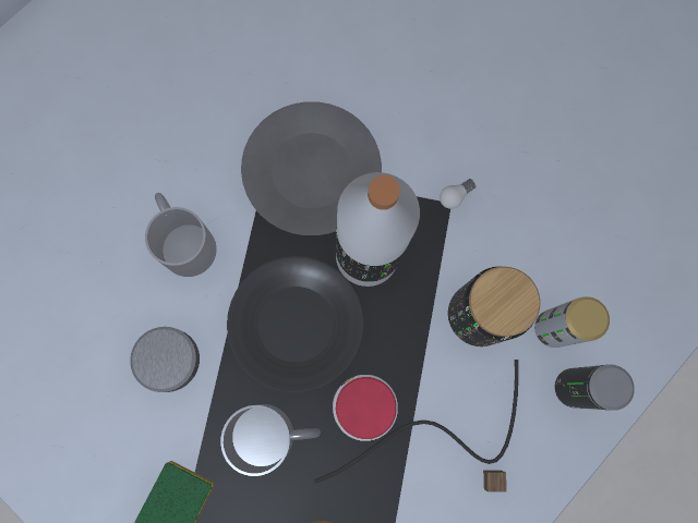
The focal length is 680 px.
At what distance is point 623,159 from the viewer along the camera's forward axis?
984 millimetres

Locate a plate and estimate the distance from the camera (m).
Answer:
(305, 165), 0.965 m

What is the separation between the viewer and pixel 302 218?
0.94m

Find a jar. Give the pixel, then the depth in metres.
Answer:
(494, 306), 0.790 metres

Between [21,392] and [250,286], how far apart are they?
0.33 m

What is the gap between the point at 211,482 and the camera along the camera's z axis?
875 mm

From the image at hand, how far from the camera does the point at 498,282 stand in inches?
31.31

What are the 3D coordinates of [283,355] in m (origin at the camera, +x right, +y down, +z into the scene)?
(-0.089, 0.127, 0.913)

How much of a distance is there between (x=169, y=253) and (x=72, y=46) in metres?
0.35

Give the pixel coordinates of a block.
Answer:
(494, 481)

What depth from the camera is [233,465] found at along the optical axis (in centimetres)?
80.9

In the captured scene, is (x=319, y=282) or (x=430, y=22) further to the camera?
(x=430, y=22)

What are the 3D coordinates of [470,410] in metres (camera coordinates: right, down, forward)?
(0.164, 0.200, 0.910)

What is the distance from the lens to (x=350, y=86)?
99.5 centimetres

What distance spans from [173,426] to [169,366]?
0.278ft

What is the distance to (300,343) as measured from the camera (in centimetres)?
91.7

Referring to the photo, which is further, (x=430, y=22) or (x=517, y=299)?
(x=430, y=22)

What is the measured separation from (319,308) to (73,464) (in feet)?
1.24

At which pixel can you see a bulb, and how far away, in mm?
(456, 194), 933 mm

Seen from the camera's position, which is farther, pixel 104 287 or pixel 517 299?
pixel 104 287

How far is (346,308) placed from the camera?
0.92 m
